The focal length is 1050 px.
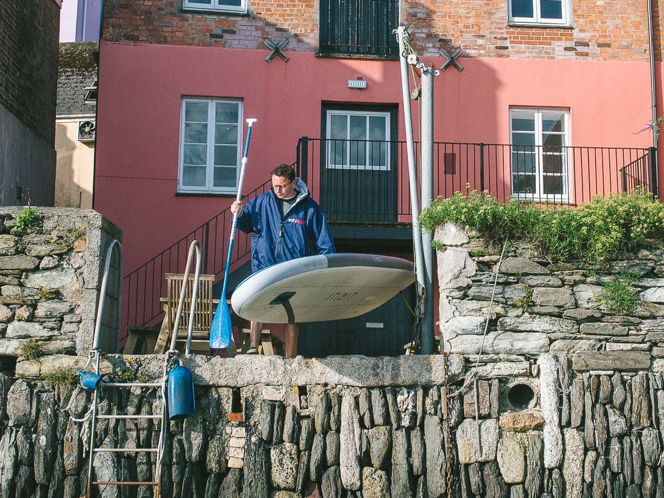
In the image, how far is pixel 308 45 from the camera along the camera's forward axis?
577 inches

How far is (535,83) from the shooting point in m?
14.8

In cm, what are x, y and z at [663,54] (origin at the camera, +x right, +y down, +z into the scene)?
(478, -281, 1512)

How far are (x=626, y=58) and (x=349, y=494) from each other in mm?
8972

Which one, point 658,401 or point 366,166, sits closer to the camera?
point 658,401

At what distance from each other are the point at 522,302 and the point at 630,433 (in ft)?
4.57

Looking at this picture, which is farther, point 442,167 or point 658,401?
point 442,167

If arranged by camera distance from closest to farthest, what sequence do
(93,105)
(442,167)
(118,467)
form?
(118,467)
(442,167)
(93,105)

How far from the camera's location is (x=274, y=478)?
862cm

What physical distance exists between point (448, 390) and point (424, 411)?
0.89 ft

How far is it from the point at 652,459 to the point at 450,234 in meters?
2.51

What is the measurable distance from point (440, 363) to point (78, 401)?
304 cm

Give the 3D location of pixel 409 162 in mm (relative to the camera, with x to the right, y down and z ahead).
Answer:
(802, -907, 10926)

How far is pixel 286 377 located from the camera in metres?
8.84

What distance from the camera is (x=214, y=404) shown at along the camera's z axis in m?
8.79

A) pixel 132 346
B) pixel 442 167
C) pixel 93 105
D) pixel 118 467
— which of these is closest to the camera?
pixel 118 467

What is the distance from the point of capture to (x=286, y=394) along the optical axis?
8.81m

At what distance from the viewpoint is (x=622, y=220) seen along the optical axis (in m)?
9.34

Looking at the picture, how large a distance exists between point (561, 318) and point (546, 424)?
963 mm

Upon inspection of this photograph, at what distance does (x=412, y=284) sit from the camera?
1095 cm

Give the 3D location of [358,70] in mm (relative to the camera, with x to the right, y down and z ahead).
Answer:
(373, -2506, 14696)

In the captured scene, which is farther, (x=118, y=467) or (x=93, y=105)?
(x=93, y=105)

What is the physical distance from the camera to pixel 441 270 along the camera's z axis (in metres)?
9.38
